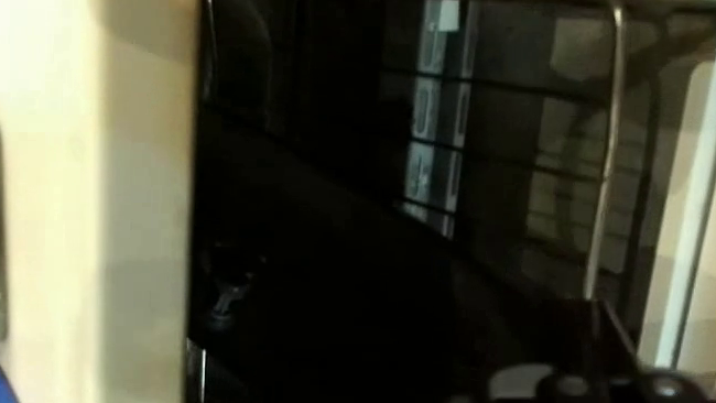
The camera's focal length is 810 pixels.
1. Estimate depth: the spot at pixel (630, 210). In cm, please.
24.8
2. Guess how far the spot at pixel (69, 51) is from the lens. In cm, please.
11.5
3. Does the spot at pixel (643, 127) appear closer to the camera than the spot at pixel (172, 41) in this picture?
no
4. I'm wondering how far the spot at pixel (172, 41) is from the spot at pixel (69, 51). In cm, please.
1.4
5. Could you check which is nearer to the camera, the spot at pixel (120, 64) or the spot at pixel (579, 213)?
spot at pixel (120, 64)
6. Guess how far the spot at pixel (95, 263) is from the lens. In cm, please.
11.8
